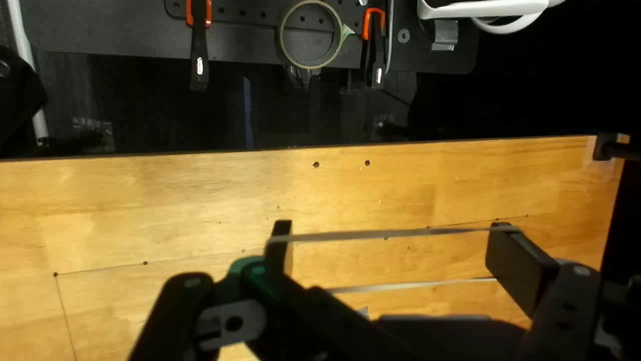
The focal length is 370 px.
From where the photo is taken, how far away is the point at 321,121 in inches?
59.58

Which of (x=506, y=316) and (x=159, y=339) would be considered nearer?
(x=159, y=339)

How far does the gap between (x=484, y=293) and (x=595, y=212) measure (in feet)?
1.003

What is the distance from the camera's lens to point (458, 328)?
0.093 m

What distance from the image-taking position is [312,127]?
1.510 m

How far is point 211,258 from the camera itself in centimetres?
52.4

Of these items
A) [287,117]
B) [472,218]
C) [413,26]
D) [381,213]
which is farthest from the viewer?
[287,117]

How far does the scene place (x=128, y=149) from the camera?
133.1 centimetres

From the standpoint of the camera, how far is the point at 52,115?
4.091 feet

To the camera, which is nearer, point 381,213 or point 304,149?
point 304,149

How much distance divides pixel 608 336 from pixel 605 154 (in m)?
0.779

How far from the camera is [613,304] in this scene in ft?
0.361

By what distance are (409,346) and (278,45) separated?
0.470 m

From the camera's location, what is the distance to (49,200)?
0.447m

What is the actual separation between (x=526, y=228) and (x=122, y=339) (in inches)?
28.00

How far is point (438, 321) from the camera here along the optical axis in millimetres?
96

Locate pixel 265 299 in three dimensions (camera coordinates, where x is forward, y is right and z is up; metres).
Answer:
(0.101, -0.016, -0.032)

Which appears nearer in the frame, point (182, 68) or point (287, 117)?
point (182, 68)

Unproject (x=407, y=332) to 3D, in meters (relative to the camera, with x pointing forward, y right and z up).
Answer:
(0.091, 0.021, -0.037)

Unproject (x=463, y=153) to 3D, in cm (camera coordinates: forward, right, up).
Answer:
(61.9, 23.9, 4.8)

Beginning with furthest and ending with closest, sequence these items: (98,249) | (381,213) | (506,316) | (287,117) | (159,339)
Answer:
(287,117)
(506,316)
(381,213)
(98,249)
(159,339)

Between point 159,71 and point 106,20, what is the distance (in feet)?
3.117

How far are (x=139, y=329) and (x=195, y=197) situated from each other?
0.207m
